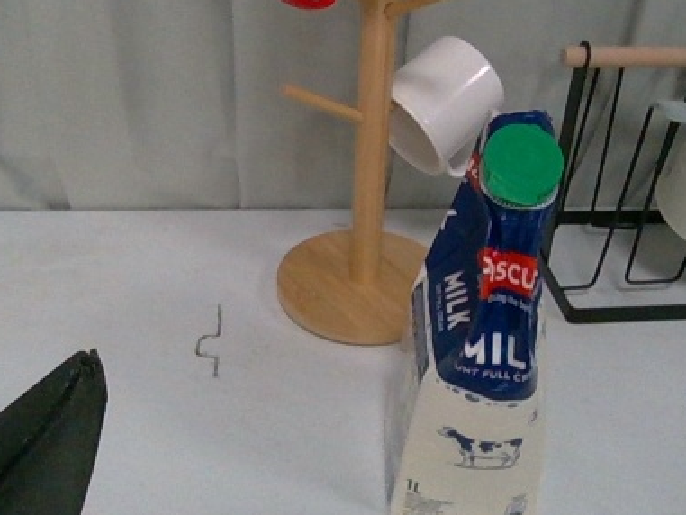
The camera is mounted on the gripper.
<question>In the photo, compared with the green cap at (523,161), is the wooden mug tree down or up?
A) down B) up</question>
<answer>A)</answer>
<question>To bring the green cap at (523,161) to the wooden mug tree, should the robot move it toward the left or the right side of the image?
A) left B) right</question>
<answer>A)</answer>
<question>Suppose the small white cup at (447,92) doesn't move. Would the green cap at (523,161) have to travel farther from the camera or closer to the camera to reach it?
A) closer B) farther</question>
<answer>B)</answer>
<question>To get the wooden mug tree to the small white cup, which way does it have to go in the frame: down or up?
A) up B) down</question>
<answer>A)</answer>
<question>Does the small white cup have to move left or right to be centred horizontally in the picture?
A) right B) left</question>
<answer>B)</answer>
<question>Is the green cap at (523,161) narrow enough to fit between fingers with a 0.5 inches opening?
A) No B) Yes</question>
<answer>A)</answer>
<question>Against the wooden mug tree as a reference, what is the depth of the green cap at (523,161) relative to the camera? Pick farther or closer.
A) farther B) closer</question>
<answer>B)</answer>
